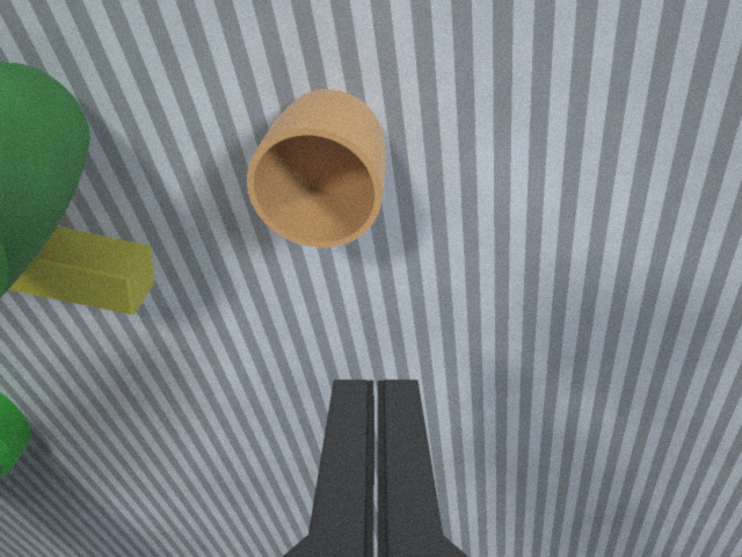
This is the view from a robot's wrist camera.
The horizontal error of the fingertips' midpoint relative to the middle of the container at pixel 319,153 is 3 centimeters.
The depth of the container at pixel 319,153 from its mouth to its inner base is 3 centimeters.
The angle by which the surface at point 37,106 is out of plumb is 13 degrees.
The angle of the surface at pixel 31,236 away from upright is 3 degrees.
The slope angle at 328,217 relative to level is 88 degrees.
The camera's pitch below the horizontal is 50 degrees.
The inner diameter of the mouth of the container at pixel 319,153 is 3 centimeters.
